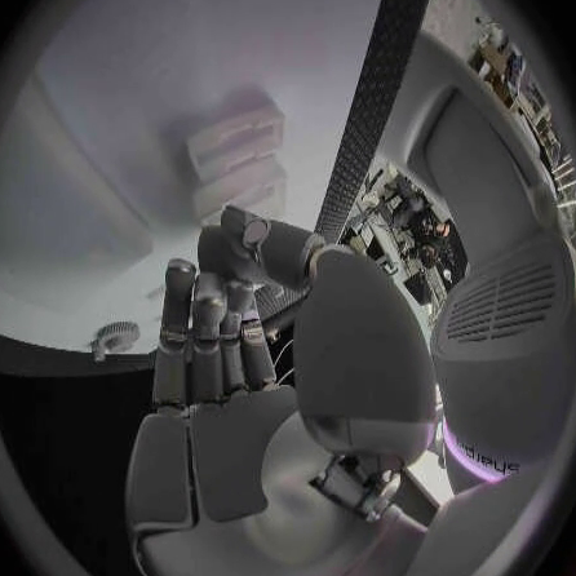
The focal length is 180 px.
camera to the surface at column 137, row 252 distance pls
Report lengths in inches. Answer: 4.1 in.
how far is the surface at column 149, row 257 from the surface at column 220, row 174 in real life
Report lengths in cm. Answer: 8.5 cm.
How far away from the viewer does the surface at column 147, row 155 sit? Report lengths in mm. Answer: 63 mm.
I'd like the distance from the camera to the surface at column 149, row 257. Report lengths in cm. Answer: 11.7 cm.
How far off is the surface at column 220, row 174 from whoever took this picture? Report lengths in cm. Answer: 10.0 cm.
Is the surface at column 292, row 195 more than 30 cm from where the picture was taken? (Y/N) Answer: N.
